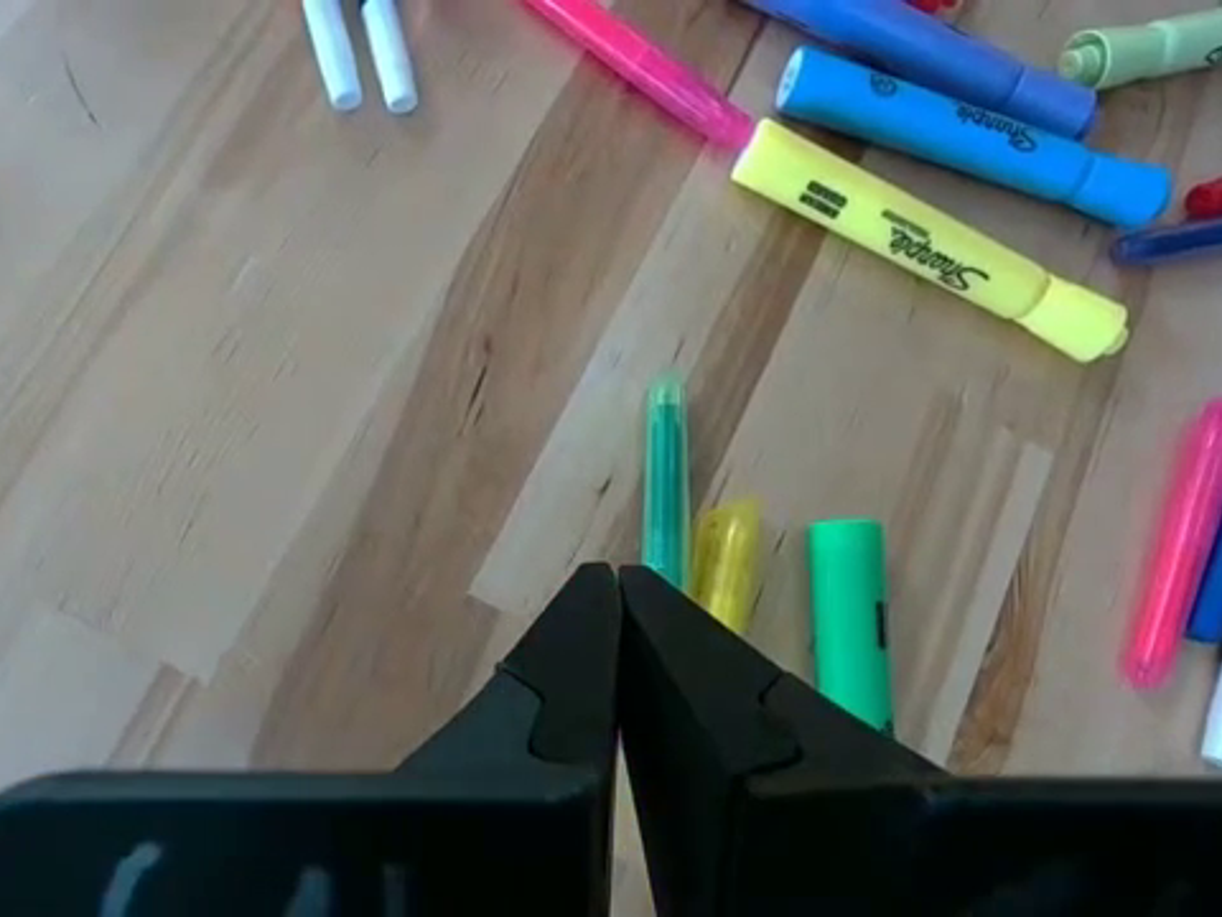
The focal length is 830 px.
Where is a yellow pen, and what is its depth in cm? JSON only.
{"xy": [726, 554], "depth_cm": 21.3}
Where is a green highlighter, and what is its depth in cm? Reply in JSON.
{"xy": [846, 612], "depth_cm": 20.8}
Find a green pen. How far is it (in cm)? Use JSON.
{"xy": [665, 472], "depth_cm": 21.4}
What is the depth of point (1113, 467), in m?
0.24
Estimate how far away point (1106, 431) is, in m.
0.24
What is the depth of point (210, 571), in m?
0.20
